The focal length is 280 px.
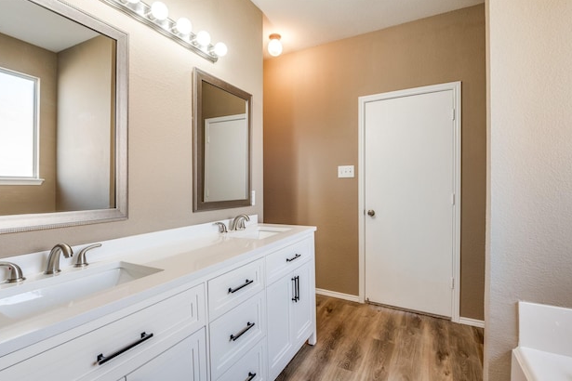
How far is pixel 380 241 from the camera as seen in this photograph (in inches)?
103

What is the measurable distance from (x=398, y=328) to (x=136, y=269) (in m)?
2.01

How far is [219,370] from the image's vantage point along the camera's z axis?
113cm

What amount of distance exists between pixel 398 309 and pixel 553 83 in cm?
213

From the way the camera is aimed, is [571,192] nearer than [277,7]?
Yes

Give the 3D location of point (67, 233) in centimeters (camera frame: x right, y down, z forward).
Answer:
(-86, 17, 111)

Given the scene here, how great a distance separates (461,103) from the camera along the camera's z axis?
2.29m

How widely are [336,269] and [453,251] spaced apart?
3.45ft

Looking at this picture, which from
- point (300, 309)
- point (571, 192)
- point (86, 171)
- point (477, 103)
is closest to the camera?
point (571, 192)

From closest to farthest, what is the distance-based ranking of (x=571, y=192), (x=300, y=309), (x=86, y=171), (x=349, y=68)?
(x=571, y=192)
(x=86, y=171)
(x=300, y=309)
(x=349, y=68)

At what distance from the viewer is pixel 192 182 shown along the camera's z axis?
1.68 metres

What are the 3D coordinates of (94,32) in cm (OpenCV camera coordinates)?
(-82, -67, 120)

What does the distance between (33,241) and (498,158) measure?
1.75 m

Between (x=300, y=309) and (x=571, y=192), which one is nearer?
(x=571, y=192)

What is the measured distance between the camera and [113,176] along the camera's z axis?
1.26 meters

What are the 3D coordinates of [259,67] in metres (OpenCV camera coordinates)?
(-0.22, -1.00, 2.31)

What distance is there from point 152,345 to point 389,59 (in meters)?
2.73

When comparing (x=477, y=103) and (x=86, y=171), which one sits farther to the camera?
(x=477, y=103)

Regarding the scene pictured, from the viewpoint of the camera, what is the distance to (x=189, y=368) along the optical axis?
996mm

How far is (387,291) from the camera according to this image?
2.61m

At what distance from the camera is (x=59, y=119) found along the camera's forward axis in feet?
3.58

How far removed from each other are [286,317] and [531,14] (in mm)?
1745

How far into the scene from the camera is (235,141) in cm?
204
